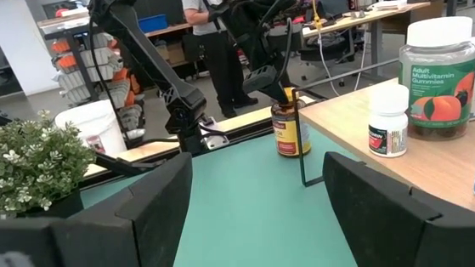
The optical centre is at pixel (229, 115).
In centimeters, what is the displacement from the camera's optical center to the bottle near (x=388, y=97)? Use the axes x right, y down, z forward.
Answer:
[14.7, -1.7, 25.3]
